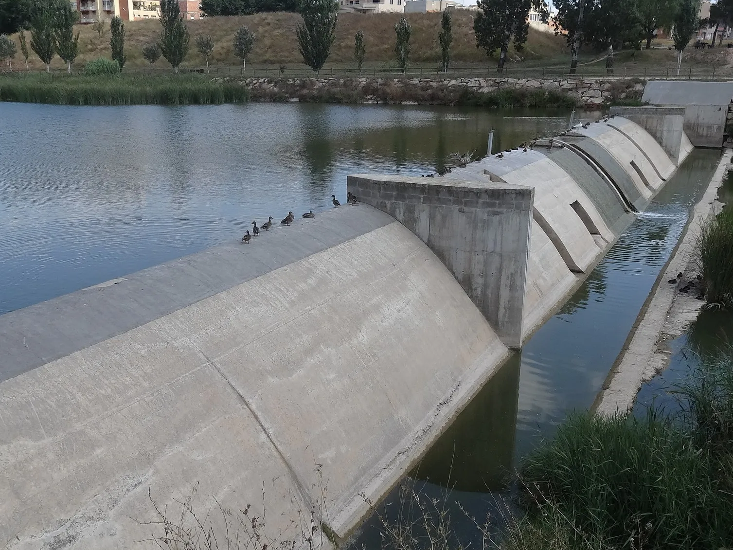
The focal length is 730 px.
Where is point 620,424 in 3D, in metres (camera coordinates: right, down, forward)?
(2.91, 1.72, 8.50)

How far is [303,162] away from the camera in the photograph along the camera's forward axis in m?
29.2

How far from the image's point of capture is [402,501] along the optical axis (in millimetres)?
8216

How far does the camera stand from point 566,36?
208 feet

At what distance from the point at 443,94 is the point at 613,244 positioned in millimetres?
36164

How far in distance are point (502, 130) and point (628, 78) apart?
15379 millimetres

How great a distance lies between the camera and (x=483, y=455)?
33.6ft

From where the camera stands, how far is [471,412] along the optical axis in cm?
1148

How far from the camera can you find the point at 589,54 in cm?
7080

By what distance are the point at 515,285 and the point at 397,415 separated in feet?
14.1

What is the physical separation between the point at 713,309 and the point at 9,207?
17.8 meters

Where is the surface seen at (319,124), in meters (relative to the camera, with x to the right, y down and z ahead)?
(-2.74, -8.67, 42.20)

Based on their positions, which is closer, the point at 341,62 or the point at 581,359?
the point at 581,359

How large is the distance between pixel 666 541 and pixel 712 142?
3652 cm

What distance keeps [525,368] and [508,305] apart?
1221 mm

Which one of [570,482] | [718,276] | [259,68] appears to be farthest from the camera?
[259,68]

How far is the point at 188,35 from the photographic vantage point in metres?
74.7

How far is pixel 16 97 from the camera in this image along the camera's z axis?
47.2 meters

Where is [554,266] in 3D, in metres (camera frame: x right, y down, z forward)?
(4.27, -0.18, 16.93)

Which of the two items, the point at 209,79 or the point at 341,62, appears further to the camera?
the point at 341,62

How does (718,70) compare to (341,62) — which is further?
(341,62)

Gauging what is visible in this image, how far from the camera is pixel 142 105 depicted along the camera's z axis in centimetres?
4685

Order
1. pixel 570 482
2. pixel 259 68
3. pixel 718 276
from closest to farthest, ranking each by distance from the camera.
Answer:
pixel 570 482
pixel 718 276
pixel 259 68
